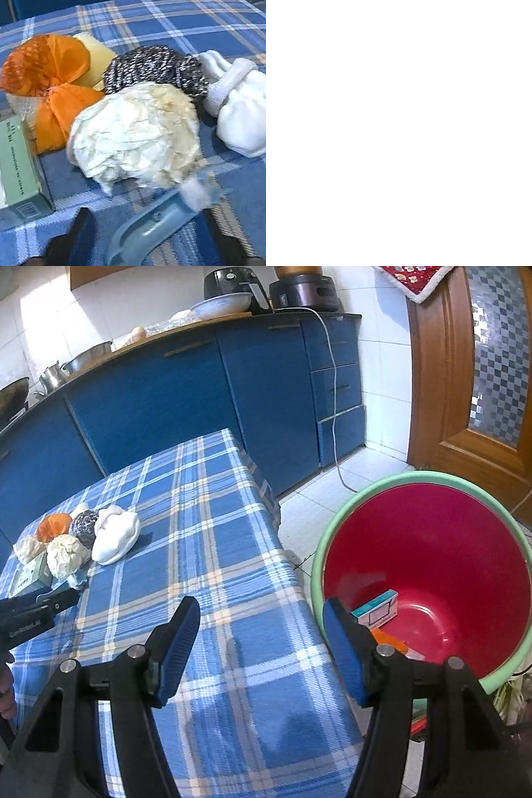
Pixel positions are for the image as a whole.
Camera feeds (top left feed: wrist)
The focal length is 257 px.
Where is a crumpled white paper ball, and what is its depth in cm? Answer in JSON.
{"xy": [137, 133], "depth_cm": 10.6}
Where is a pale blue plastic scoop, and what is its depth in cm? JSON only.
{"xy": [150, 233], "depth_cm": 12.0}
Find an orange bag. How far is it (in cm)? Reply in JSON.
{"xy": [50, 79], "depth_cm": 14.0}
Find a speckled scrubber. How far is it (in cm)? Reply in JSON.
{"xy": [154, 67], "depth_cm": 14.2}
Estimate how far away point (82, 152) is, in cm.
11.8
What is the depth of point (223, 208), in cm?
13.2
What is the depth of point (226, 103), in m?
0.146
